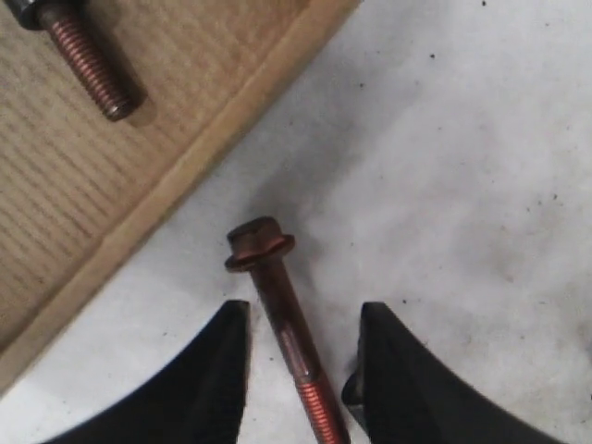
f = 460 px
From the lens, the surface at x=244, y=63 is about 126 millimeters away.
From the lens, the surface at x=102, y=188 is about 134 millimeters away.
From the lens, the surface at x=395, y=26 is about 124 millimeters away.
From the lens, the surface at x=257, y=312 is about 139 millimeters away.
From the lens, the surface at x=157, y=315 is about 140 millimeters away.
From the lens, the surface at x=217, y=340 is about 95 millimeters away.
